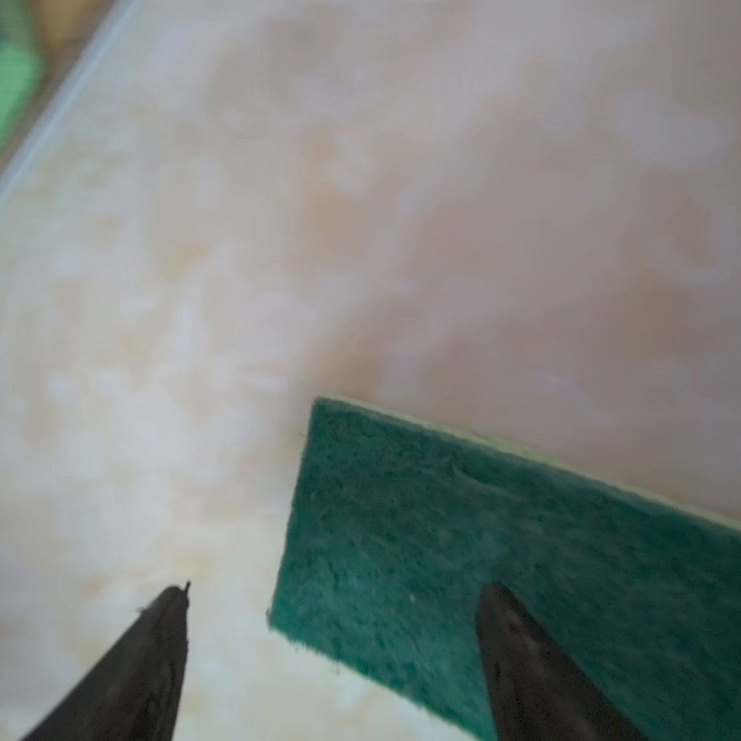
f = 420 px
If I want the fingers aimed exactly at the green sponge at pixel (699,619), how do I shift them without going forward? You'd go 0.08 m to the right and 0.00 m down.
how far away is the green sponge at pixel (699,619) from the camera in this shot 0.09 m, roughly.
